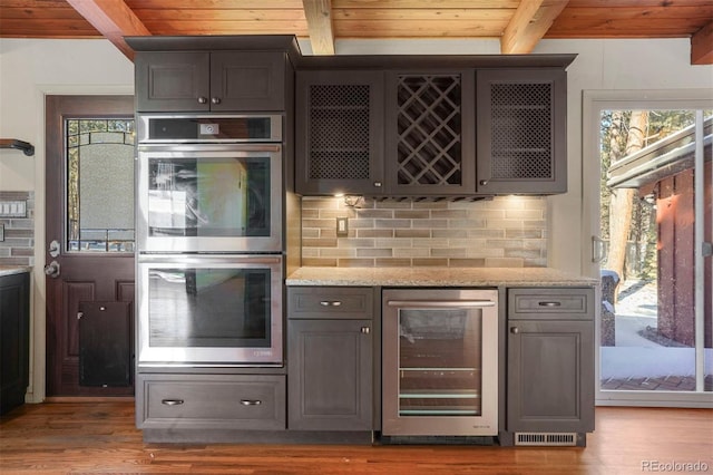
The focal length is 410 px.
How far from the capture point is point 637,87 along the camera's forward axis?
108 inches

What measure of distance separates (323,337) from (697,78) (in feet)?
9.68

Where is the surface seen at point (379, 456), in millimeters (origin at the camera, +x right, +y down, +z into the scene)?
(118, 1132, 2145)

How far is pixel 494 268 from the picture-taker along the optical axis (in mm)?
2754

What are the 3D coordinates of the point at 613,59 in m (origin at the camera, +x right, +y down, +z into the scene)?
(1.71, -1.19, 2.77)

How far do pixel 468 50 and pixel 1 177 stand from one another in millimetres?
3249

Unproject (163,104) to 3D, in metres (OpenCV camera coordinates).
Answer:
(-1.03, -0.71, 2.22)

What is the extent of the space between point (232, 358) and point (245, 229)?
27.1 inches

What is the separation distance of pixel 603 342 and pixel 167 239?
9.38ft

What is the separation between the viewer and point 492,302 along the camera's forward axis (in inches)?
85.4

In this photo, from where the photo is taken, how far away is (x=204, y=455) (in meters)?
2.16

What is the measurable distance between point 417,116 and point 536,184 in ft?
2.68

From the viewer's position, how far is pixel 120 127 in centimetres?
283

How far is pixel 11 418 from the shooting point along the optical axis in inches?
101

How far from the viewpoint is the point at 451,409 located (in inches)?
86.8

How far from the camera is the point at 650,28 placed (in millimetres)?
2662

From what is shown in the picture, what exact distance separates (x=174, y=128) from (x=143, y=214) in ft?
1.60

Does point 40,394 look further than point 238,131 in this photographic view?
Yes

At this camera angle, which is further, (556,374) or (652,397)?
(652,397)

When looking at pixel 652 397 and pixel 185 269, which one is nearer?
pixel 185 269

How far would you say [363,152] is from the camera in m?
2.48
